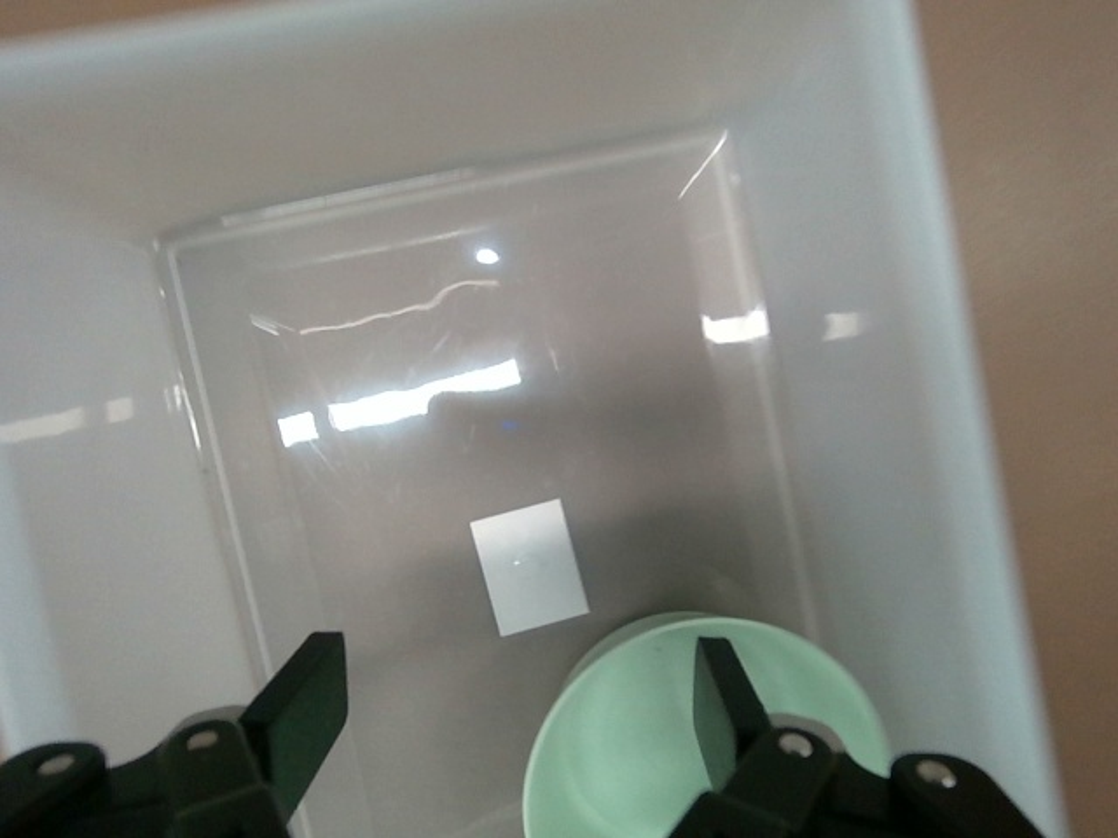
I'm curious how wide the white label at pixel (x=533, y=563) is.
(a) 18 mm
(b) 36 mm
(c) 70 mm
(d) 139 mm
Answer:
(b) 36 mm
How far away from the viewer does the white label at pixel (x=533, y=563) sit?
(a) 261 mm
(b) 572 mm
Answer:
(a) 261 mm
